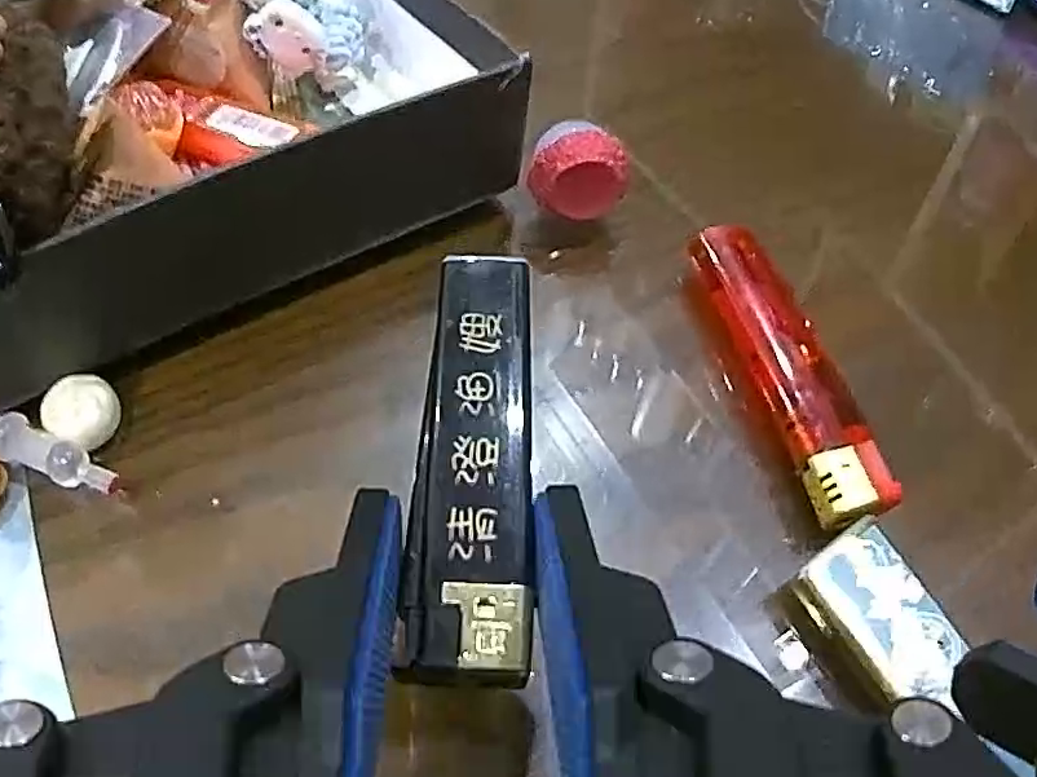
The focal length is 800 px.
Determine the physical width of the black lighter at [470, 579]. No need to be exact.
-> 18 mm
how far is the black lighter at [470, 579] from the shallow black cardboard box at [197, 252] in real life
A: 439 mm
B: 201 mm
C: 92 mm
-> C
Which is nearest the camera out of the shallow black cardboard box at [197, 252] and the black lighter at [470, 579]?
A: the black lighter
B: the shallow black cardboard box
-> A
